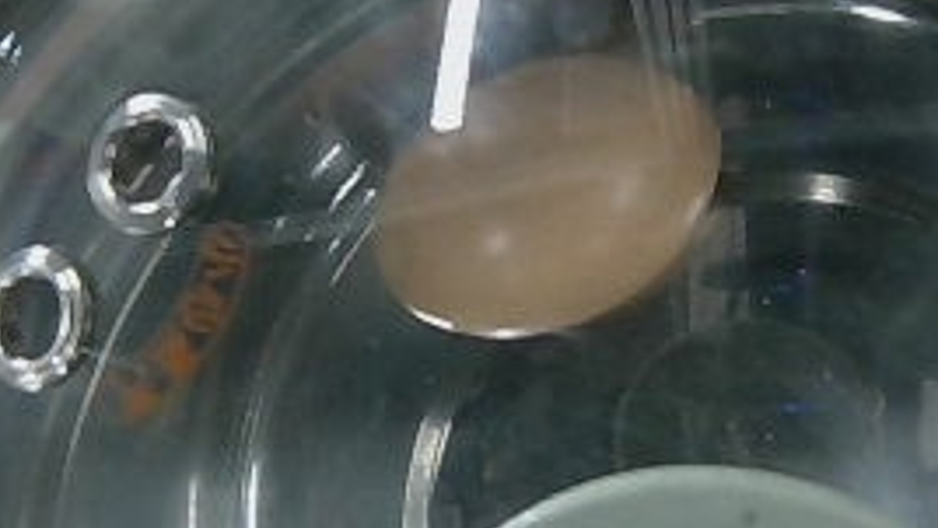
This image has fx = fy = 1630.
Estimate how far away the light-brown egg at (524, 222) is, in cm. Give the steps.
Actual span ≈ 6.1 cm
Endpoints: (419, 317), (680, 84)
Apparent span = √((680 - 419)² + (317 - 84)²) = 350 px
Distance from the camera = focal length × actual span / apparent span = 1630 × 6.1 / 350 = 28.4 cm
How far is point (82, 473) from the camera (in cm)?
24.0
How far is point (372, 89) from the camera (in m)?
0.246
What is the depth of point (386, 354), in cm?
28.5
